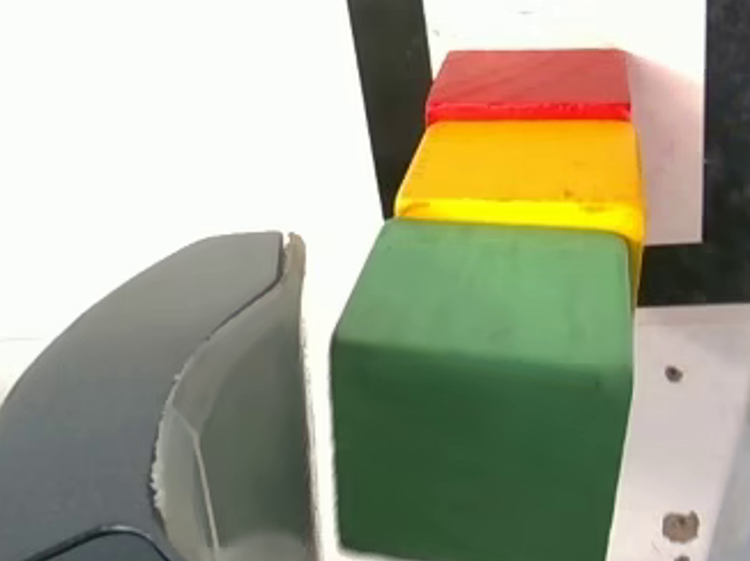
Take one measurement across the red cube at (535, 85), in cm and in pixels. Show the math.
True size ~ 4.0 cm
Edge pixels: (430, 88), (630, 83)
Size in the image = sqrt((630 - 430)**2 + (88 - 83)**2) = 200 px
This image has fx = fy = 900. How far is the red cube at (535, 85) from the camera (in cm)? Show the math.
Depth = focal length * true size / size in the image = 900 * 4.0 / 200 = 18.0 cm
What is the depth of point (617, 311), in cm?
11.7
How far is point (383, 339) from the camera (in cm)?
11.6
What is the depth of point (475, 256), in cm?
13.2
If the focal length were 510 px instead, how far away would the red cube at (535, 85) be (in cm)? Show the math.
Depth = focal length * true size / size in the image = 510 * 4.0 / 200 = 10.2 cm
